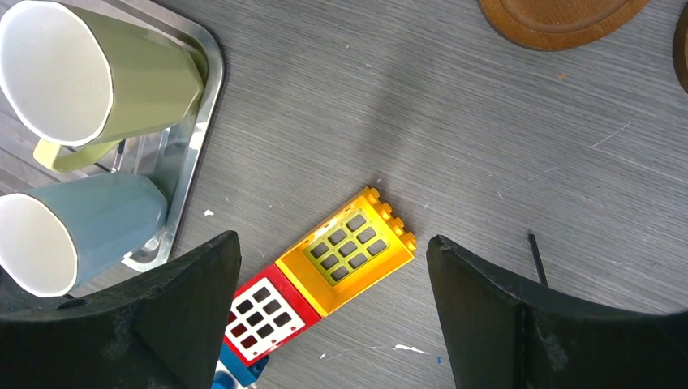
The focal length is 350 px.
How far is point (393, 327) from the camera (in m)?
0.33
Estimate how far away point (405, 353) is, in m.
0.33
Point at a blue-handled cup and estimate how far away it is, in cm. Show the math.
Pixel: (79, 222)
Opposite edges: (72, 182), (93, 277)
Size in the image = √((93 − 72)² + (277 − 182)²) = 97 px
Actual size ≈ 7.6 cm
Distance from the camera = focal length × actual size / size in the image = 350 × 7.6 / 97 = 27.4 cm
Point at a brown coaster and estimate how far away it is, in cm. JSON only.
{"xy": [545, 24], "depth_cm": 22.5}
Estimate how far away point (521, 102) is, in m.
0.25
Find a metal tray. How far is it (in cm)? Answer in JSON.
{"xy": [158, 156], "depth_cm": 33.7}
